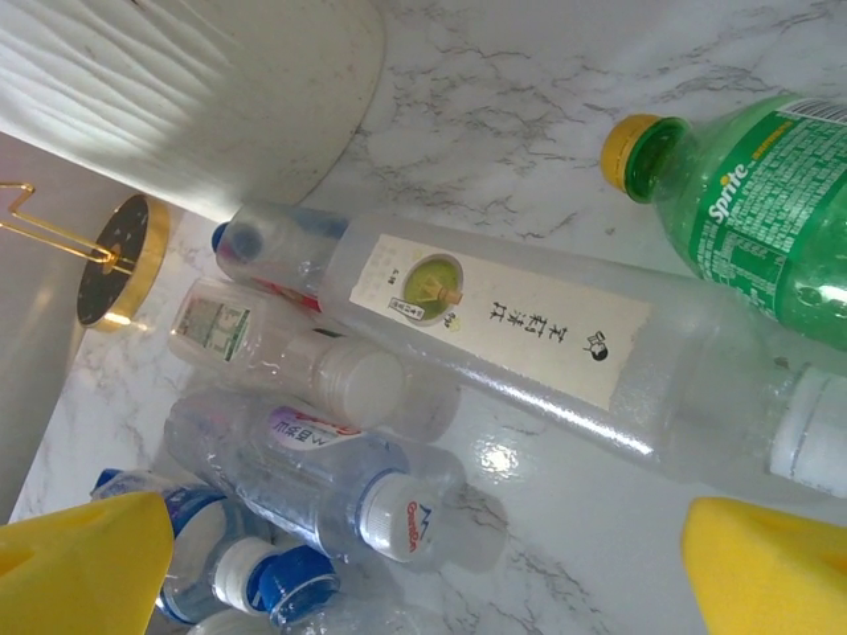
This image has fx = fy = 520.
Q1. Tap the white cap near (399,523) on its left side, camera view. Does the white cap near (399,523) end up closer or farther, relative to the green bottle near (745,188)?
[1] farther
[2] closer
A1. 2

Q2. If the green bottle near (745,188) tows the blue cap near (298,581) behind it, which way is the pair heading in the image, left or right?
[1] right
[2] left
A2. 1

Q3. Which direction, left or right, must x grow across the image so that the white cap near (399,523) gets a smaller x than the yellow cap near (625,135)?
[1] left
[2] right
A3. 2

Q4. If the blue cap near (298,581) should be pushed toward the yellow cap near (625,135), do the fingers go on its left or right side in the camera image?
[1] left
[2] right
A4. 1

Q5. Does the green bottle near (745,188) fail to be nearer the camera than the blue cap near (298,581)?
[1] no
[2] yes
A5. 1

